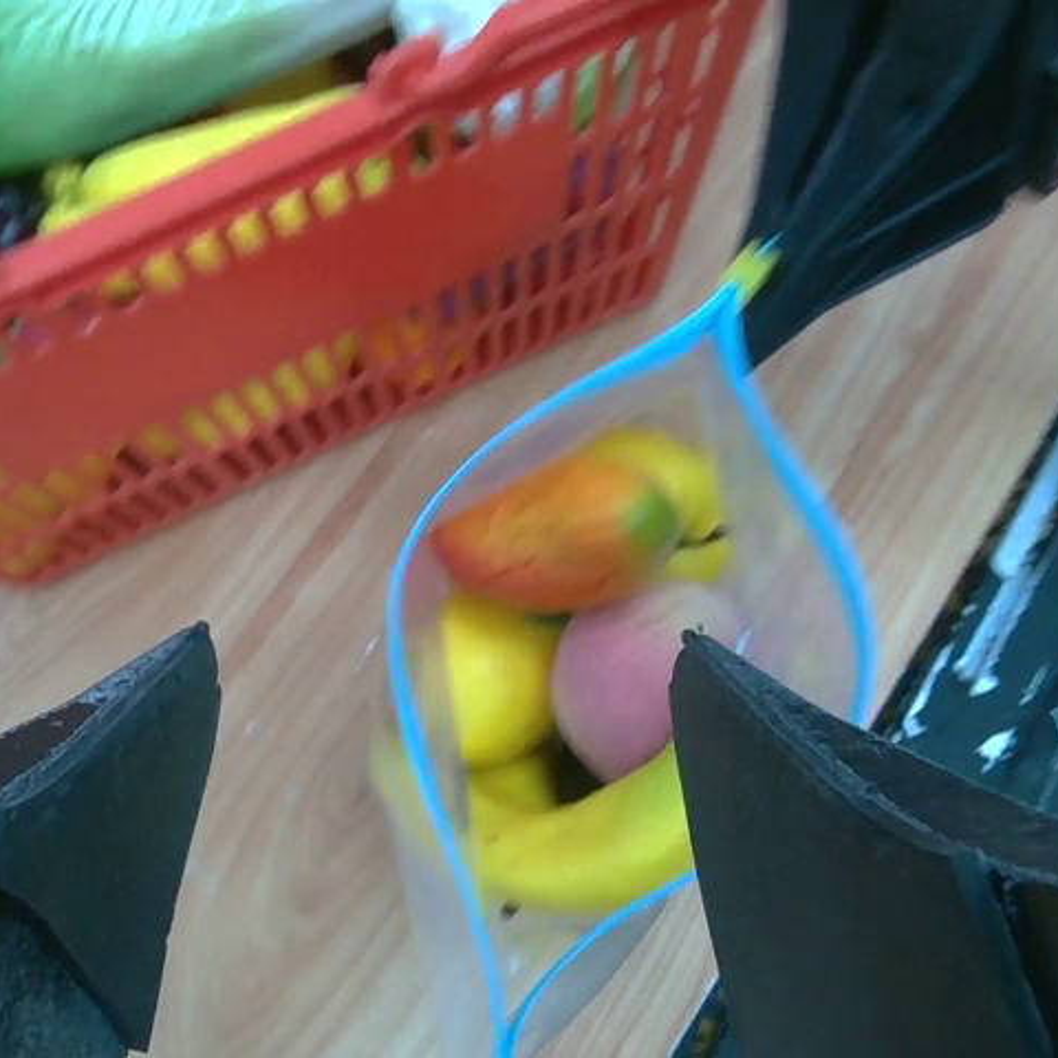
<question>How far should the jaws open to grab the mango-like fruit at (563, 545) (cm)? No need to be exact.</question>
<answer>To fit around the mango-like fruit at (563, 545), the fingers should spread 5 cm.</answer>
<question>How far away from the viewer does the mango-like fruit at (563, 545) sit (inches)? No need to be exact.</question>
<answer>The camera is separated from the mango-like fruit at (563, 545) by 11 in.</answer>
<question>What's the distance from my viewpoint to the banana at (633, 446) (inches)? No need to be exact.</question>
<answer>From the viewpoint of this photo, the banana at (633, 446) is 11 in away.</answer>
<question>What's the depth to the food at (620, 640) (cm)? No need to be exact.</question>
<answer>From the viewpoint of this photo, the food at (620, 640) is 31 cm away.</answer>
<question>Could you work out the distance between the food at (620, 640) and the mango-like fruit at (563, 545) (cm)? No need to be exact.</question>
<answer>The vector from the food at (620, 640) to the mango-like fruit at (563, 545) has a length of 4 cm.</answer>
